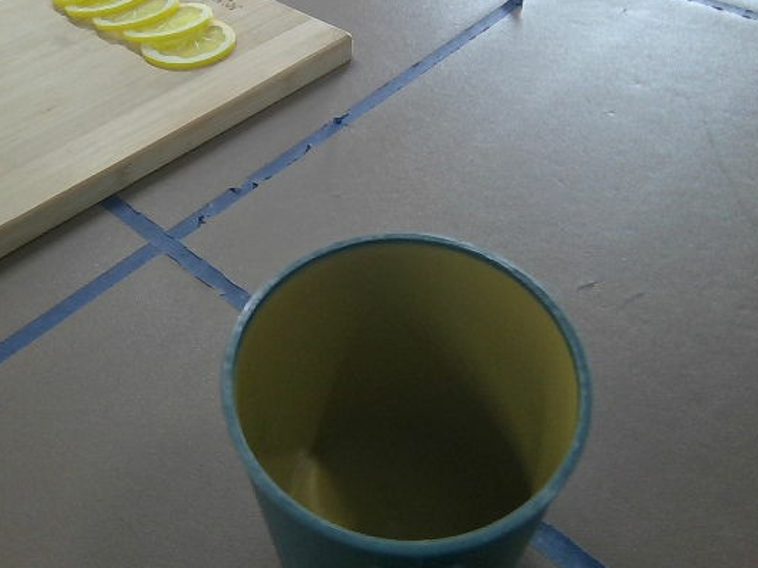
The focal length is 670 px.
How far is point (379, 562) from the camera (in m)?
0.127
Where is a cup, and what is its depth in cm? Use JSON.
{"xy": [450, 462], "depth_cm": 22.6}
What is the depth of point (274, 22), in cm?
43.7
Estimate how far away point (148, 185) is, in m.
0.349
